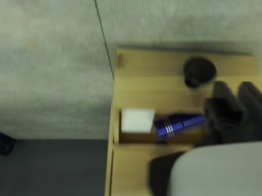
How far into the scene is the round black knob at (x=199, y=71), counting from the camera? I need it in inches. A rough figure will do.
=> approx. 9 inches
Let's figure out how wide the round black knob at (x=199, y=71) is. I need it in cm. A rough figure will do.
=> approx. 3 centimeters
